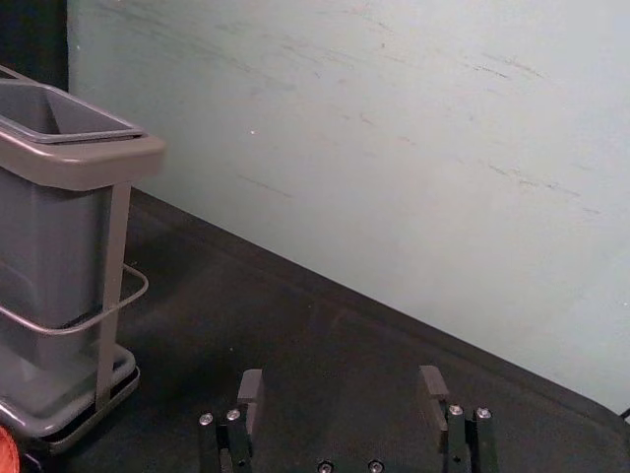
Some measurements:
What distance is there between the spot at [606, 452] and the spot at [587, 224]? (Unit: mm) Return JSON.
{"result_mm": 396}
What's the range from the camera to the spot at [330, 27]? (Unit: mm) Return JSON.
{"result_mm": 613}
Need depth of the spot at [121, 41] from the camera. (Unit: mm) Return JSON.
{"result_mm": 741}
Depth to the spot at [601, 40], please. (Unit: mm) Return JSON.
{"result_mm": 511}
What is the depth value of the spot at [286, 239]? (Unit: mm) Return JSON.
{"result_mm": 788}
